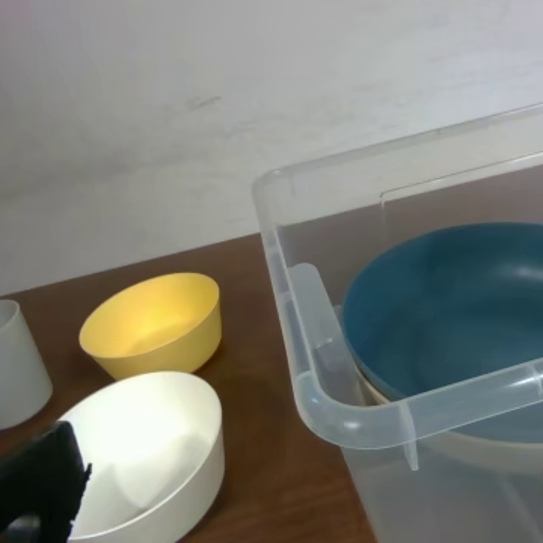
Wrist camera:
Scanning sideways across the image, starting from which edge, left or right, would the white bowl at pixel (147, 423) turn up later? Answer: Right.
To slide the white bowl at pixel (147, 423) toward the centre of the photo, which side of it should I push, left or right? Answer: Left.
